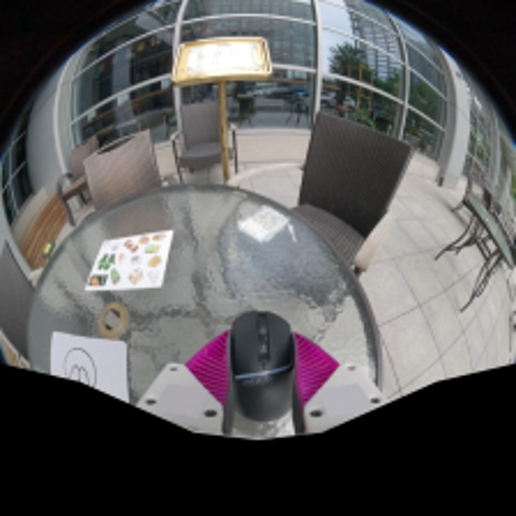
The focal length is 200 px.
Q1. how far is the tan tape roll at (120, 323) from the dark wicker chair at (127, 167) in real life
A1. They're about 111.5 cm apart.

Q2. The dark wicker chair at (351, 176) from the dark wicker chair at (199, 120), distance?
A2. Around 184.1 cm, point to point.

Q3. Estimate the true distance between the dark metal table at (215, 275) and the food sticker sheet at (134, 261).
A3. Around 18.9 cm.

